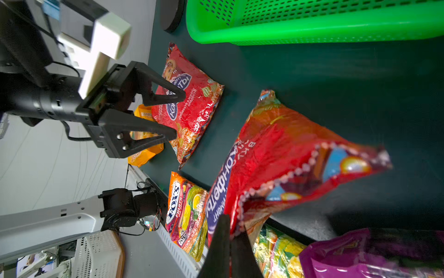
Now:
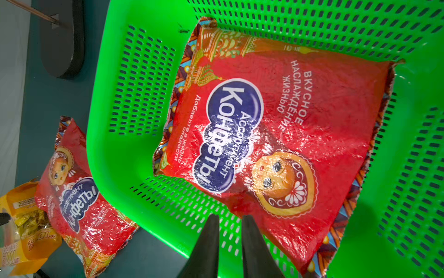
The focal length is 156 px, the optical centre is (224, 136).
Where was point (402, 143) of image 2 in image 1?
out of view
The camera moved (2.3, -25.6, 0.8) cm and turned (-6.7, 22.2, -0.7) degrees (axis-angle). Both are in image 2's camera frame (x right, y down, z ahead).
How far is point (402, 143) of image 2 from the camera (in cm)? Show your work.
Same point in image 1: out of view, so can't triangulate
Estimated depth ≈ 17.6 cm
